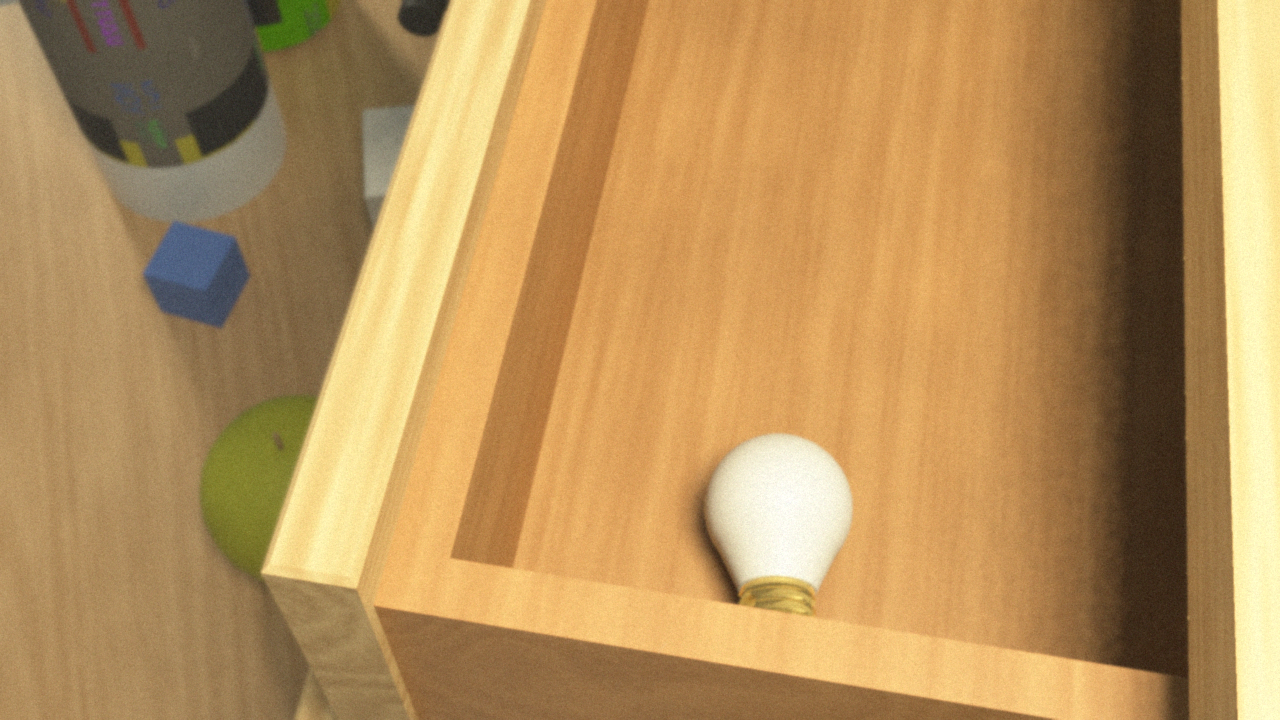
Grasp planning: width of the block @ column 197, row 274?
1.6 inches.
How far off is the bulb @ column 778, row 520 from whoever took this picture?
9.1 inches.
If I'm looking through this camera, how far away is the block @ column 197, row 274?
26.1 inches.
